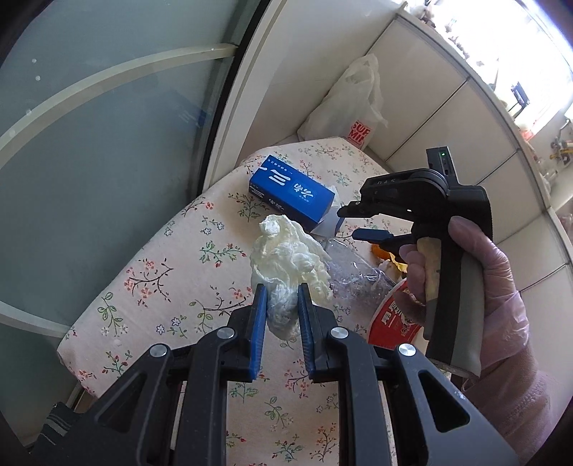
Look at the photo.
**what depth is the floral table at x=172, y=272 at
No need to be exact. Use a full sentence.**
The z-distance from the camera to the floral table at x=172, y=272 is 214 millimetres.

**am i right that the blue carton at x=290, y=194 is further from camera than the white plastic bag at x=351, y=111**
nope

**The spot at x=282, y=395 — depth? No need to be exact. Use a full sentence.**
The z-distance from the camera to the spot at x=282, y=395 is 201 millimetres.

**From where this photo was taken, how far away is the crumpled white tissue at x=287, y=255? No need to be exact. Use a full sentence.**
In this image, the depth of the crumpled white tissue at x=287, y=255 is roughly 141 millimetres.

